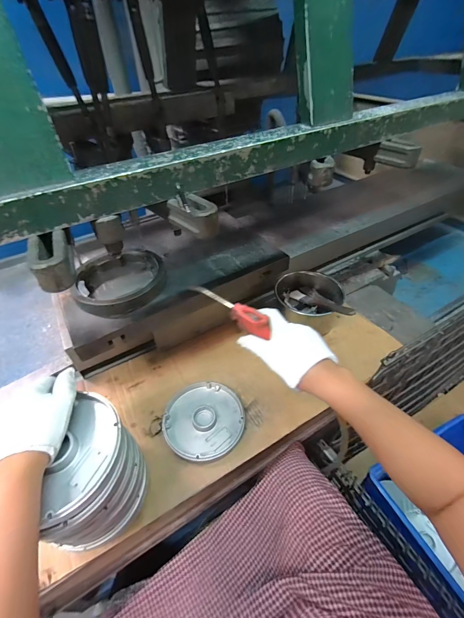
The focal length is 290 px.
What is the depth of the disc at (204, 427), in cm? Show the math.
Edge pixels: (161, 423), (245, 422)
Real span ≈ 14.8 cm
Span in pixels = √((245 − 161)² + (423 − 422)²) = 84 px
Depth = focal length × real span / span in pixels = 290 × 14.8 / 84 = 51.1 cm
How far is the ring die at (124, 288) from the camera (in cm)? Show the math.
Edge pixels: (73, 299), (165, 268)
Real span ≈ 17.7 cm
Span in pixels = √((165 − 73)² + (299 − 268)²) = 97 px
Depth = focal length × real span / span in pixels = 290 × 17.7 / 97 = 52.9 cm
